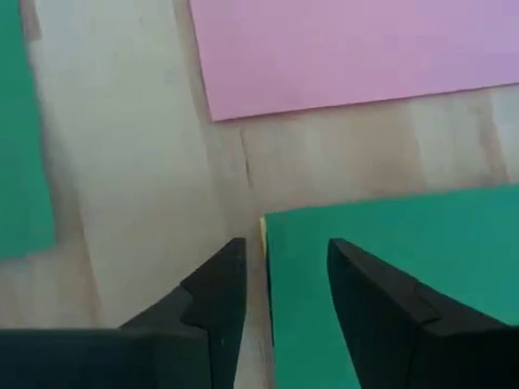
To bring the fingertips to the pink sheet at (298,54), the gripper must move 0.5 cm to the right, 5.9 cm up and 4.8 cm forward.
Moving straight along its axis, the tool tip reaches the level of the green sheet at (503,244) after 3.6 cm.
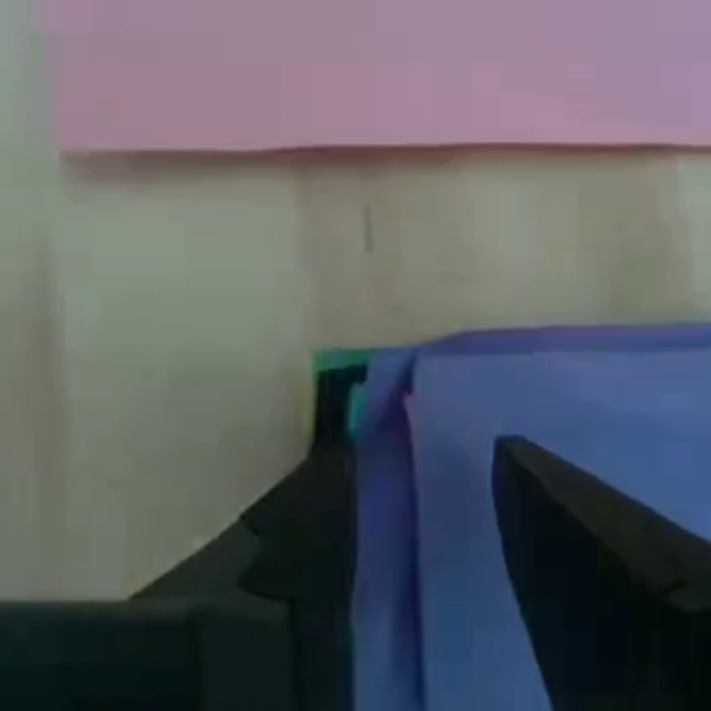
To bring the fingertips to the pink sheet at (184,76), the gripper must move 4.6 cm to the left, 6.3 cm up and 3.4 cm forward.
